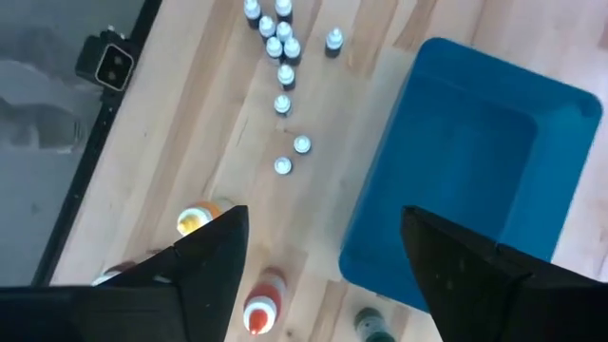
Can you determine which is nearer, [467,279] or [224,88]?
[467,279]

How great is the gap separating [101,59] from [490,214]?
459 millimetres

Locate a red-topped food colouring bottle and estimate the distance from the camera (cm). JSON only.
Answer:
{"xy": [260, 311], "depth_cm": 25.6}

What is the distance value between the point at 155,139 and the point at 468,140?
0.37m

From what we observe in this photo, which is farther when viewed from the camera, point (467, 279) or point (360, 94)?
point (360, 94)

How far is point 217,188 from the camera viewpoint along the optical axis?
36.3 centimetres

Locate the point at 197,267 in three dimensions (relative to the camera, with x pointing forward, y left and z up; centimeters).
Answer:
(6.6, 2.2, -2.1)

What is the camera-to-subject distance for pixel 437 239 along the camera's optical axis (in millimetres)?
84

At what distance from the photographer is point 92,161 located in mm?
369

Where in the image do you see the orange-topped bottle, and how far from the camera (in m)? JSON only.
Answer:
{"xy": [194, 218], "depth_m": 0.265}

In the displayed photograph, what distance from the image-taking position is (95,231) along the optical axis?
36.4 centimetres

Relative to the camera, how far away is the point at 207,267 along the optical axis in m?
0.07

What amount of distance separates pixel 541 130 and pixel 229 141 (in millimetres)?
361

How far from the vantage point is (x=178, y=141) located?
1.205 ft

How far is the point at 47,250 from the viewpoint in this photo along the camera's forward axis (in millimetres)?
365

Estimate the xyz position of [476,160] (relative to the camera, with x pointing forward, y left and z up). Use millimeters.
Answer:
(356, -202, 12)

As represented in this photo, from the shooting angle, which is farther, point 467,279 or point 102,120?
point 102,120

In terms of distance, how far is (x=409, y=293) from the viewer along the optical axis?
0.34 metres

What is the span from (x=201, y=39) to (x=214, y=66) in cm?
3.8
